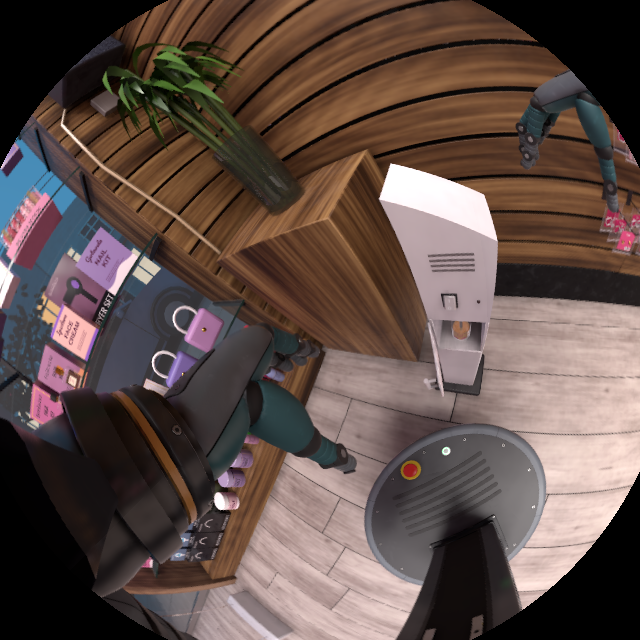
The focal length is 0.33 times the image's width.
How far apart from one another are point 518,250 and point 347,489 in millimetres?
966

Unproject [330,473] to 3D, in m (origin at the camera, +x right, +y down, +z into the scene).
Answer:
(0.039, 0.577, 0.657)

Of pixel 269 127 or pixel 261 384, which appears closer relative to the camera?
pixel 261 384

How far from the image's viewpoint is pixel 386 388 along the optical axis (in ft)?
2.377

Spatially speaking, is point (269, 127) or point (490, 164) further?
point (269, 127)

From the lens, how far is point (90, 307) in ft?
1.258

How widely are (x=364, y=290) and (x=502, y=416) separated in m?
0.588

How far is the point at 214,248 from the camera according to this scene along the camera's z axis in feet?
1.819

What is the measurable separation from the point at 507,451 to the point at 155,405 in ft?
1.808

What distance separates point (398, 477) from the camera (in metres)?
0.372

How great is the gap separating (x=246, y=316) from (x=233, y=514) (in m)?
0.908

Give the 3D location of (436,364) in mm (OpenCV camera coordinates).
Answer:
(166, 63, 268)

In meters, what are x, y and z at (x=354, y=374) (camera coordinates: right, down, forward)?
(0.139, 0.219, 0.831)

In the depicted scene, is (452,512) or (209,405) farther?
(452,512)

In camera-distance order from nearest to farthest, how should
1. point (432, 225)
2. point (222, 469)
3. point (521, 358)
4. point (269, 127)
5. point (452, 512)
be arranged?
point (222, 469) < point (432, 225) < point (452, 512) < point (269, 127) < point (521, 358)

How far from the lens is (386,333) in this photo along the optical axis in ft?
1.891

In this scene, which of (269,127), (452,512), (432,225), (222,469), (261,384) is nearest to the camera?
(222,469)

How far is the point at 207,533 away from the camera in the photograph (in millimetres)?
486

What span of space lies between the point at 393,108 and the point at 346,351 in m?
0.861

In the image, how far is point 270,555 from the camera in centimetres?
52.0

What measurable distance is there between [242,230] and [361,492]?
3.054 ft

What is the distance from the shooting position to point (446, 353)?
0.393 m

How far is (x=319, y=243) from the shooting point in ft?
1.117
